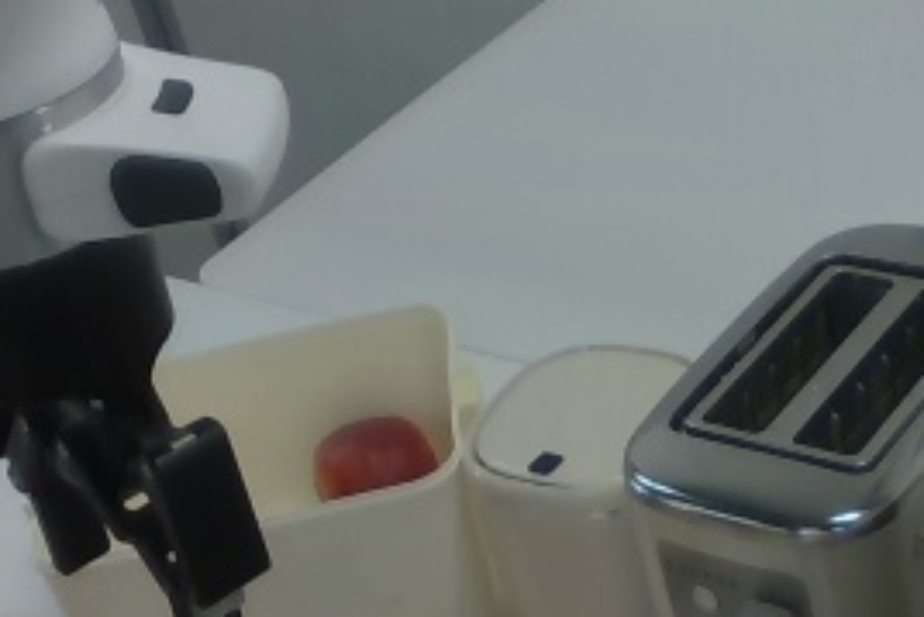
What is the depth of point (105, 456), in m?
0.683
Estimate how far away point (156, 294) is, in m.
0.678
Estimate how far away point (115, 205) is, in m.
0.624
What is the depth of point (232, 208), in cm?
62.7
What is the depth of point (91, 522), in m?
0.781
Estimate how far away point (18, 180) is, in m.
0.615
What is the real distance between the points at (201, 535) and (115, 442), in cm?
4.2
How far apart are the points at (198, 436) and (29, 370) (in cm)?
5.6
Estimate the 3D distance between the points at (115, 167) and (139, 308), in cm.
6.4
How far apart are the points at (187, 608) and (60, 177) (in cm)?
16.5
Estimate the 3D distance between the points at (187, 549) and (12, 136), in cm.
14.4
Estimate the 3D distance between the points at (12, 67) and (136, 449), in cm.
13.9
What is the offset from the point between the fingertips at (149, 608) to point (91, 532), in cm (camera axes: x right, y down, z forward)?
-2.7, -2.5, 2.6
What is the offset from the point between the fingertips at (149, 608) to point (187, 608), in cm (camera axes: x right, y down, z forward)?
2.3, -0.7, -5.4
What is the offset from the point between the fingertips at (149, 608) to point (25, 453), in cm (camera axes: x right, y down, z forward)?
-3.7, -5.8, -3.3
